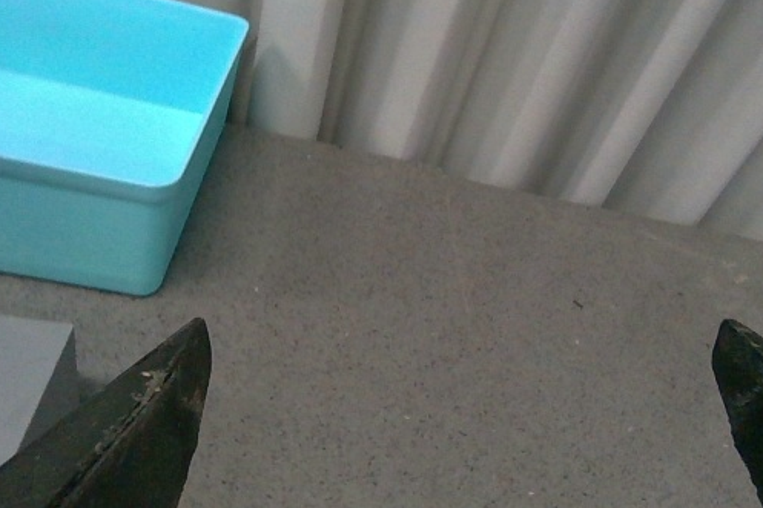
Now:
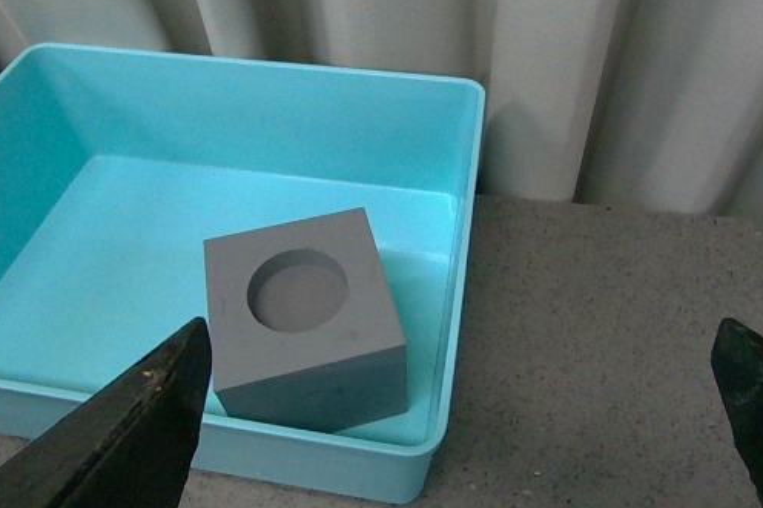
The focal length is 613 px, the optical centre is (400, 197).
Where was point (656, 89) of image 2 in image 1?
[379, 56]
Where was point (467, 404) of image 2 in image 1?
[207, 245]
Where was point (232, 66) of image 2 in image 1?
out of view
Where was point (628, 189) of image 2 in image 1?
[359, 141]
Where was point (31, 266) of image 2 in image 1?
out of view
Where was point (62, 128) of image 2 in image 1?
out of view
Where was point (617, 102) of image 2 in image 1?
[354, 68]
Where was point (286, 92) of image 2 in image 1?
[82, 2]
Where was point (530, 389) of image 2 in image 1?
[259, 241]
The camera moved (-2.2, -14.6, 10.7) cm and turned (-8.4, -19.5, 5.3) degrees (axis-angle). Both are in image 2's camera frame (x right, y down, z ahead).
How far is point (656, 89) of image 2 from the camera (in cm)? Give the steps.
Match in image 1: (379, 56)
Lens distortion: small
Corrected for the turn = (379, 56) rotated by (8.4, 19.5, -5.3) degrees = (579, -60)
Shift in y = -60 - 89 = -149 px
Pixels from centre = -60 - 197 = -257 px
Depth = (focal length * move down - pixels from centre * move ahead) / shift = (613 * (-14.6) - (-257) * 10.7) / (-149) = (-8949.8 - (-2749.9)) / (-149) = -6199.9 / (-149) = 41.6 cm
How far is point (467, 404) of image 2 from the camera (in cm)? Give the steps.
Match in image 1: (207, 245)
Lens distortion: small
Corrected for the turn = (207, 245) rotated by (8.4, 19.5, -5.3) degrees = (423, 161)
Shift in y = 161 - 404 = -243 px
Pixels from centre = 161 - 197 = -36 px
Depth = (focal length * move down - pixels from centre * move ahead) / shift = (613 * (-14.6) - (-36) * 10.7) / (-243) = (-8949.8 - (-385.2)) / (-243) = -8564.6 / (-243) = 35.2 cm
